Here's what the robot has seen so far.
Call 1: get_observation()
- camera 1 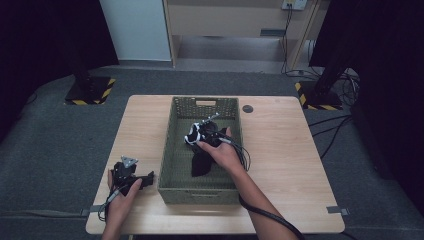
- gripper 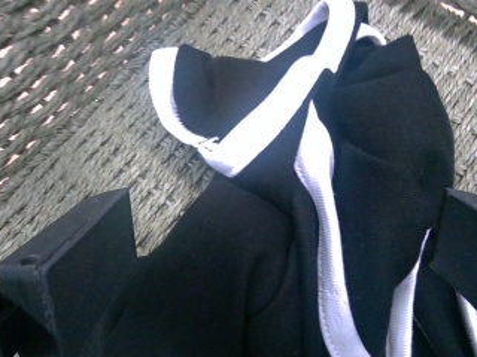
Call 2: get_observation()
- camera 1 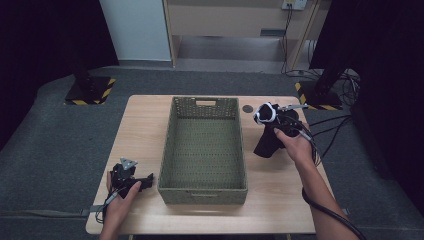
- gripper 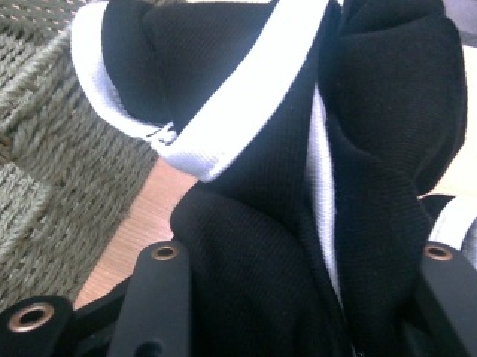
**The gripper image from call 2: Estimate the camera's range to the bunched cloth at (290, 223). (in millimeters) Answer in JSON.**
{"result_mm": 68}

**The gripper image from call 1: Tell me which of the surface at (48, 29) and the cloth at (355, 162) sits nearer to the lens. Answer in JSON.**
{"result": "cloth at (355, 162)"}

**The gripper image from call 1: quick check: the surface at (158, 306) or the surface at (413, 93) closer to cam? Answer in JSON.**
{"result": "surface at (158, 306)"}

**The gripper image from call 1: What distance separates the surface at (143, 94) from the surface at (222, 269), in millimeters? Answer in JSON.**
{"result_mm": 126}

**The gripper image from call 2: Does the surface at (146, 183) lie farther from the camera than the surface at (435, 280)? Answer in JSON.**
{"result": true}

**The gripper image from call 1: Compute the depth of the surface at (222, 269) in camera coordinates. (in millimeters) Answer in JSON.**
{"result_mm": 84}

